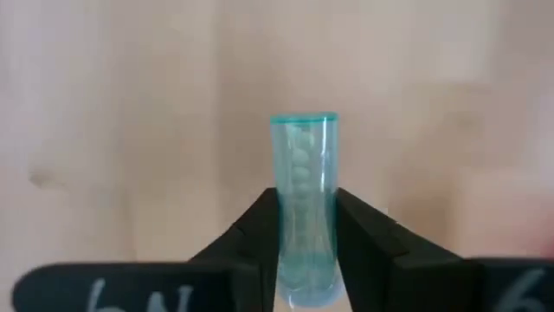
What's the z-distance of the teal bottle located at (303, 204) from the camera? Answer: approx. 94 mm
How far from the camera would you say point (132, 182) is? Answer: approx. 140 mm
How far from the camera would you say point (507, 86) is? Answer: approx. 139 mm
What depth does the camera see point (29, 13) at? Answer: approx. 118 mm
